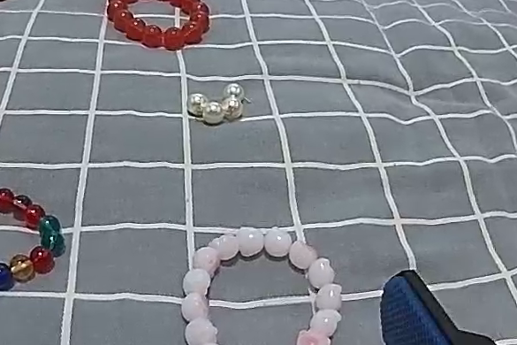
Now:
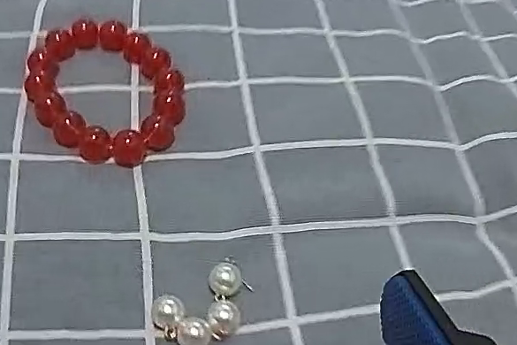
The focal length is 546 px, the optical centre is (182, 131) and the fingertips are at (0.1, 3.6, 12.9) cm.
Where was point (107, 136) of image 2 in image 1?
[160, 31]
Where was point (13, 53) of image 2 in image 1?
out of view
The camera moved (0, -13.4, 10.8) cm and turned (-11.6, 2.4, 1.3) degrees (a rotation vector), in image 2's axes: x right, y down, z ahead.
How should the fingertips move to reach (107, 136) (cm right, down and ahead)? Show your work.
In image 1: (160, 31)
Lens distortion: small
Without the rotation = (160, 31) rotated by (11.6, -2.4, -1.3) degrees = (131, -89)
Disparity in y = -89 - 136 = -225 px
Pixels from centre = -89 - 131 = -220 px
Depth = (focal length * move down - pixels from centre * move ahead) / disparity = (546 * (-13.4) - (-220) * 10.8) / (-225) = (-7316.4 - (-2376)) / (-225) = -4940.4 / (-225) = 22.0 cm
Right of the camera = (x - centre x) * depth / focal length = (107 - 182) * 22.0 / 546 = -3.0 cm
Down from the camera = (y - centre y) * depth / focal length = (136 - 131) * 22.0 / 546 = 0.2 cm
From the fingertips = (right, down, depth) - fingertips = (-3.0, 0.2, 22.0) - (0.1, 3.6, 12.9) = (-3.1, -3.4, 9.1) cm
Between the fingers? no
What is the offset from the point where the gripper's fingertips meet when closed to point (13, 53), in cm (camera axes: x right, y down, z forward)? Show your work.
In image 1: out of view, so can't triangulate
Depth by eye: about 25.1 cm
Right of the camera: about -8.1 cm
Down from the camera: about -3.7 cm
From the fingertips = (right, down, depth) - fingertips = (-8.1, -3.7, 25.1) - (0.1, 3.6, 12.9) = (-8.2, -7.3, 12.2) cm
Between the fingers? no
